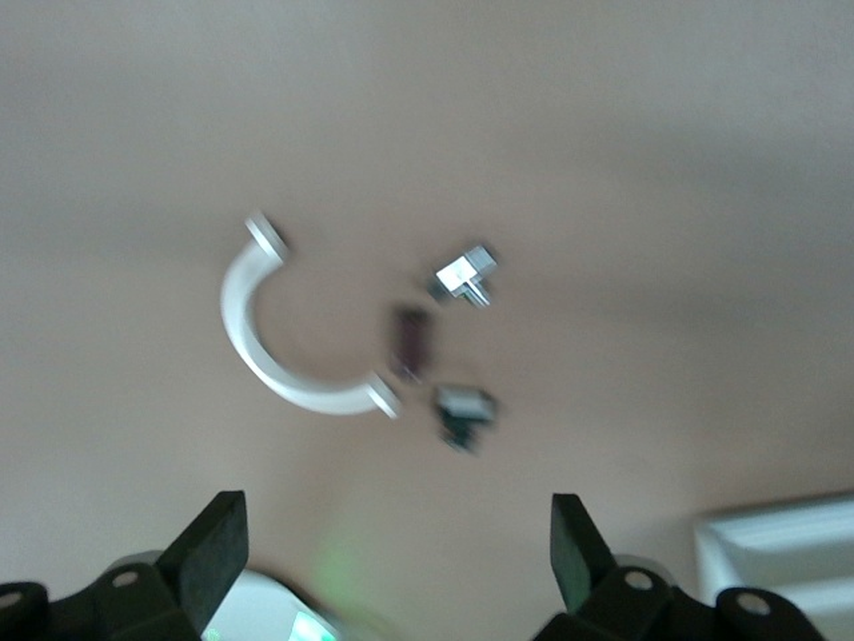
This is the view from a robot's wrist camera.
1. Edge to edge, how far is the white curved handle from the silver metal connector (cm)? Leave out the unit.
8.9
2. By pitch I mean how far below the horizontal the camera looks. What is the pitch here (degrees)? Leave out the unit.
64
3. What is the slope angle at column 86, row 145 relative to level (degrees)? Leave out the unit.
0
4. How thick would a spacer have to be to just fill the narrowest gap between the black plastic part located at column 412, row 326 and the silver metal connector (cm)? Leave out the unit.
1.5
